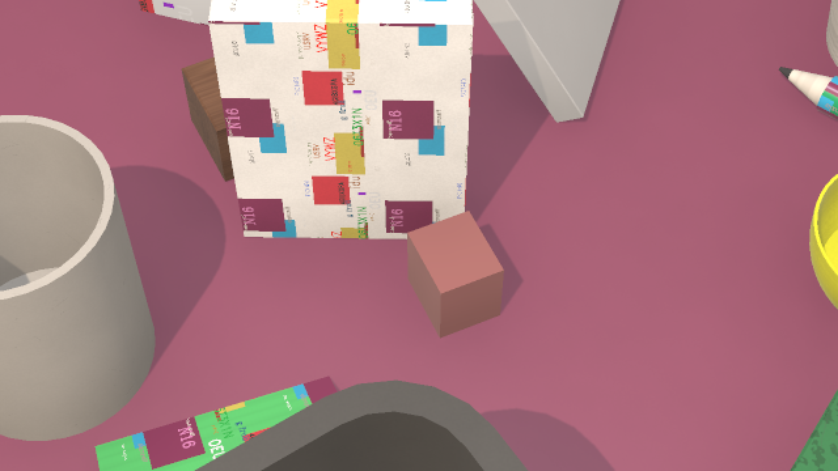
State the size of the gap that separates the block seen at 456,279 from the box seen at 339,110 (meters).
0.007

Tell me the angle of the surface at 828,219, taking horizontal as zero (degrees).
68

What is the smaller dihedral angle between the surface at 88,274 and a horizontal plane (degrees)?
90

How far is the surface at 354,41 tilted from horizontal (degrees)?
90

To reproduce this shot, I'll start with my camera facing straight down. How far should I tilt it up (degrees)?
36

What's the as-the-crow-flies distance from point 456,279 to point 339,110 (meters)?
0.069

